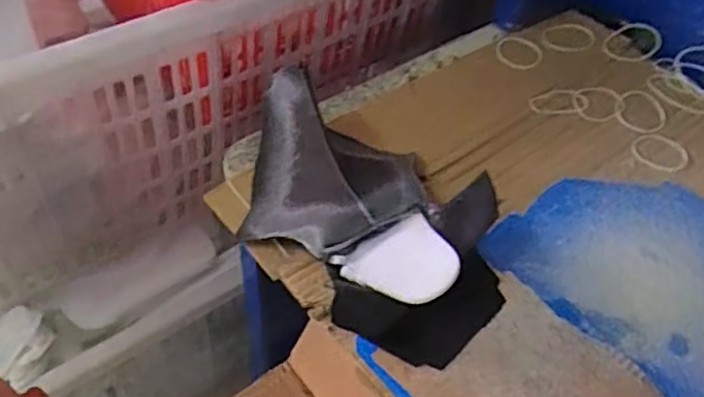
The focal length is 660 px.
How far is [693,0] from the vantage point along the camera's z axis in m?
0.672

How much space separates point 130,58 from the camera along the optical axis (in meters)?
0.573

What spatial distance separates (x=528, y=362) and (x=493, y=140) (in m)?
0.226

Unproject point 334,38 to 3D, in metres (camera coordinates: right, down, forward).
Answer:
(-0.019, -0.177, 0.734)

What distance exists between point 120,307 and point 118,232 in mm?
107

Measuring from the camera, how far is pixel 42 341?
0.711 metres

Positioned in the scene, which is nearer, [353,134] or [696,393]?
[696,393]

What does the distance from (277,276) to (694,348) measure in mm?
310

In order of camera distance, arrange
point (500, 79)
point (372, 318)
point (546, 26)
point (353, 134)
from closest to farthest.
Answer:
point (372, 318)
point (353, 134)
point (500, 79)
point (546, 26)

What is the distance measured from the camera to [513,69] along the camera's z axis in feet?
2.211

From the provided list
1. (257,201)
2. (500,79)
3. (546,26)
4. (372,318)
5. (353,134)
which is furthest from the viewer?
(546,26)

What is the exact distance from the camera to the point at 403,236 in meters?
0.494

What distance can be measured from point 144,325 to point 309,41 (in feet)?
1.225

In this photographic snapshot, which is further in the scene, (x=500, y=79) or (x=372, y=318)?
(x=500, y=79)

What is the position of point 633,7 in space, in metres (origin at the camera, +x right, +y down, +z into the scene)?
(0.305, -0.206, 0.716)

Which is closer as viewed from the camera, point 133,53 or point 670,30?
point 133,53

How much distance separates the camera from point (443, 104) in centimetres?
63.0

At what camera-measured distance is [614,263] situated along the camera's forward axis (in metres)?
0.521

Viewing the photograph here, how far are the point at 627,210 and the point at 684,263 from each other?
0.062 m

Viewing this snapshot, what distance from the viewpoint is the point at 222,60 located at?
63.6cm

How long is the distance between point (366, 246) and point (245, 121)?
0.307 metres

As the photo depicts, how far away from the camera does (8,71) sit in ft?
1.631

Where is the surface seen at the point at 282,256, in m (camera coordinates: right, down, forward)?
(-0.054, 0.045, 0.513)
